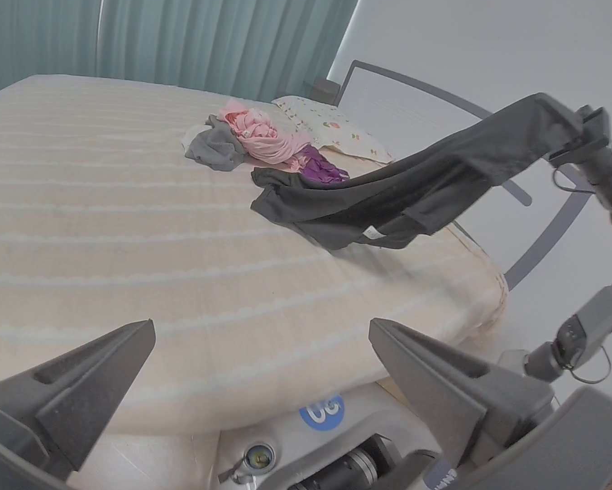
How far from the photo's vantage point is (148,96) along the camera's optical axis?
744mm

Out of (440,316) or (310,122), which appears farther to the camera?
(310,122)

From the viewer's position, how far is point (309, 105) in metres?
1.186

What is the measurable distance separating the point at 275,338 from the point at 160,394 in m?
0.159

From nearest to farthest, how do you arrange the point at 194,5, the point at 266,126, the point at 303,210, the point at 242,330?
the point at 242,330 < the point at 303,210 < the point at 266,126 < the point at 194,5

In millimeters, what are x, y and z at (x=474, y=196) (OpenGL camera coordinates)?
(242, 59, -298)

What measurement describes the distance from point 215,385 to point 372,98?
57.77 inches

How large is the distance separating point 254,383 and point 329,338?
5.13 inches

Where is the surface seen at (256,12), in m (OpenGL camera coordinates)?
(-0.254, 1.492, -1.042)

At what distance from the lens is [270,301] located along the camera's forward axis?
0.349m

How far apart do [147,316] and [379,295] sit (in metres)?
0.393

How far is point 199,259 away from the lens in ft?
1.126

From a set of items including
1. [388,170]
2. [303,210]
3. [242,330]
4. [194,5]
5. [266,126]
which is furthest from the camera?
[194,5]

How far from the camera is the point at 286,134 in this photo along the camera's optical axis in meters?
0.630

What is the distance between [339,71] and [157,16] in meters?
1.319

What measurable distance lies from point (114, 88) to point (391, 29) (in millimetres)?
1566

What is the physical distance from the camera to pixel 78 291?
0.215 metres

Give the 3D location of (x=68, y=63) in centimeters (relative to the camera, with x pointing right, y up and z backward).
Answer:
(-147.7, 112.6, -71.4)

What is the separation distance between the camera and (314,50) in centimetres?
142.1

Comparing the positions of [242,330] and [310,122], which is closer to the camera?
[242,330]

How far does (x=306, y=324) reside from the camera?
346 mm

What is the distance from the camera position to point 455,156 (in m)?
0.293

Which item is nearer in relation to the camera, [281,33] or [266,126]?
[266,126]
